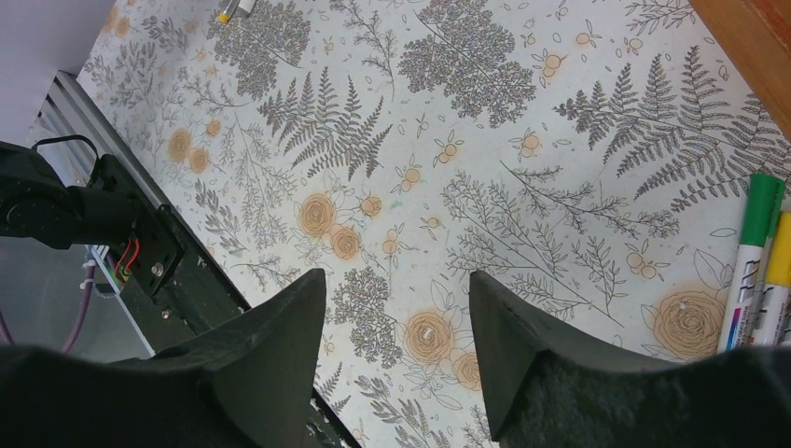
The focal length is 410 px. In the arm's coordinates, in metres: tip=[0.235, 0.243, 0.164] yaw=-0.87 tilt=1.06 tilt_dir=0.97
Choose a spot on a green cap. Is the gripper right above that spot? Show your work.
Green cap: pixel (767, 187)
Going straight down, the gripper lands at: (495, 276)
Gap right in the image ≈ 0.156 m
Gap up in the image ≈ 0.050 m
Image right, in the arm's axes = (cos(yaw), sin(yaw)) = (cos(-0.87), sin(-0.87)) = (0.645, -0.764)
Image up, in the arm's axes = (-sin(yaw), cos(yaw)) = (0.764, 0.645)
Move = gap right × image right + gap up × image up = 0.156 × (0.645, -0.764) + 0.050 × (0.764, 0.645) = (0.139, -0.087) m
Goal = tip + move = (0.235, 0.243) + (0.139, -0.087) = (0.374, 0.156) m
Distance to move = √(0.139² + (-0.087)²) = 0.164 m
Lined up (within 0.02 m)? 0.164 ≥ 0.02, so no
